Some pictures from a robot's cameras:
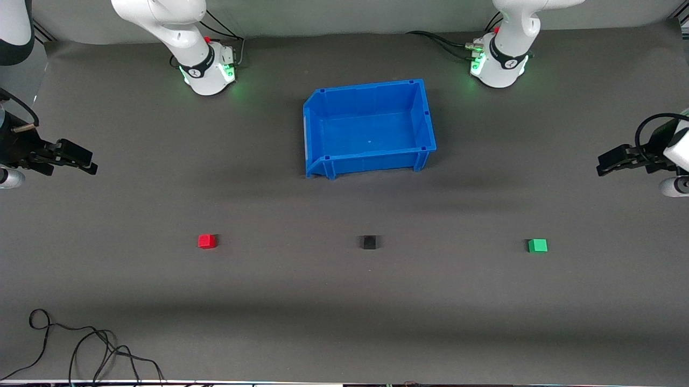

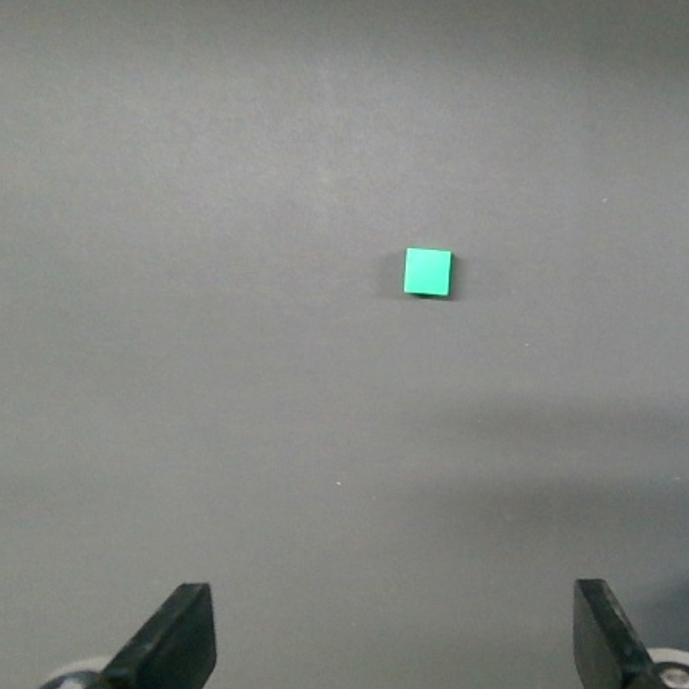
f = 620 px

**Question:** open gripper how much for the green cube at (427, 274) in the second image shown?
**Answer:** 0.038 m

